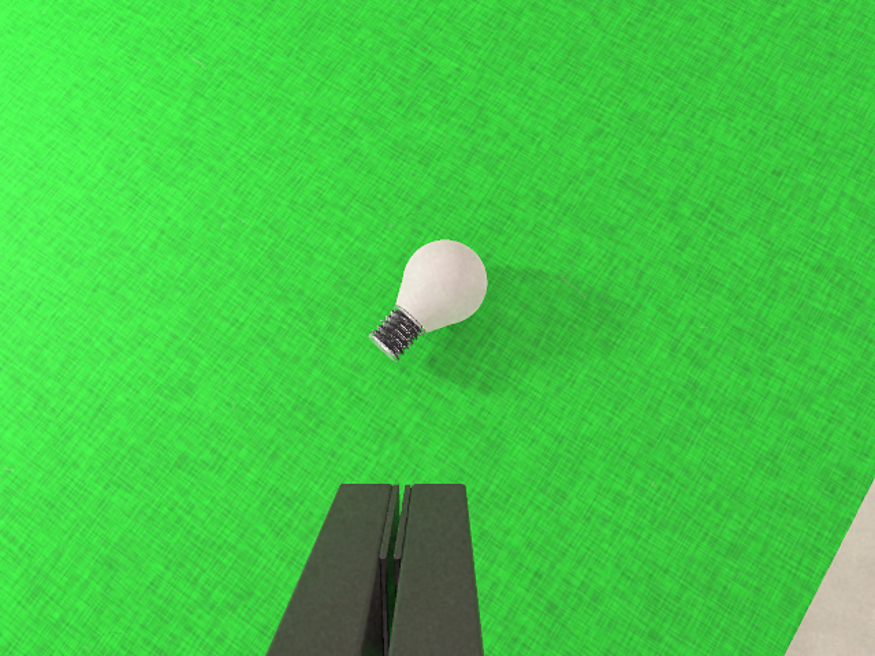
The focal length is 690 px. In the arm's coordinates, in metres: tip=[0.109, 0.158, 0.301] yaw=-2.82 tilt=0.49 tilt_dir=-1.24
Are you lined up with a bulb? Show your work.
Bulb: at (432, 295)
Spot straight below the gripper: (445, 514)
Offset right in the picture ≈ -0.006 m
Offset up in the picture ≈ 0.126 m
Picture right, in the arm's axes = (cos(yaw), sin(yaw)) = (cos(-2.82), sin(-2.82)) = (-0.949, -0.316)
Picture up, in the arm's axes = (-sin(yaw), cos(yaw)) = (0.316, -0.949)
Move = offset right × picture right + offset up × picture up = -0.006 × (-0.949, -0.316) + 0.126 × (0.316, -0.949) = (0.046, -0.118) m
Goal = tip + move = (0.109, 0.158) + (0.046, -0.118) = (0.155, 0.040) m
Length of the move = √(0.046² + (-0.118)²) = 0.127 m
Lined up (within 0.02 m)? 0.127 ≥ 0.02, so no
